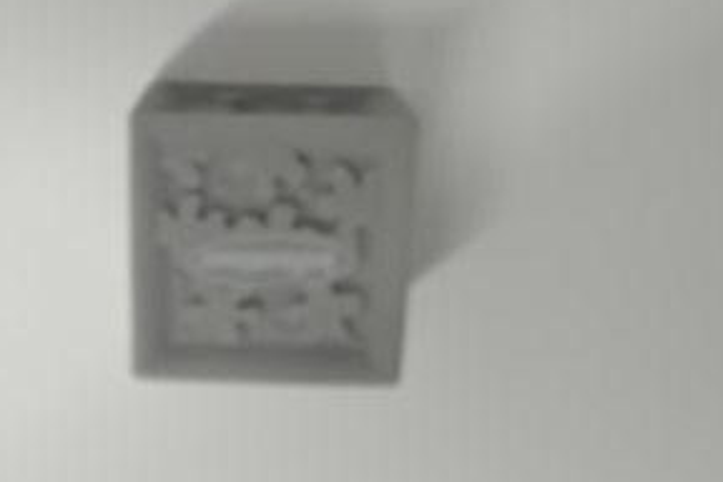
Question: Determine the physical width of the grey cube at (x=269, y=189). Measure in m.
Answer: Approx. 0.053 m

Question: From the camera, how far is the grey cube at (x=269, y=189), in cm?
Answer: Approx. 24.6 cm

